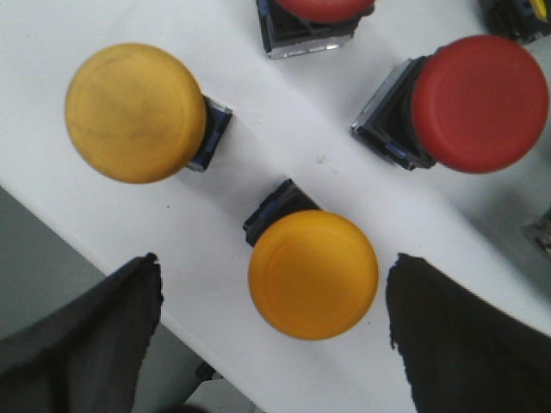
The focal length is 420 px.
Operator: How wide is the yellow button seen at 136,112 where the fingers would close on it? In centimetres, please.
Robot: 3.7 cm
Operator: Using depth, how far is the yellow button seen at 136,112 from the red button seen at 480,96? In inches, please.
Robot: 3.7 in
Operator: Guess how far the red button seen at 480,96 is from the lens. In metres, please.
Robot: 0.118 m
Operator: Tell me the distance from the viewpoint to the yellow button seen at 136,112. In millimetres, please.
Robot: 116 mm
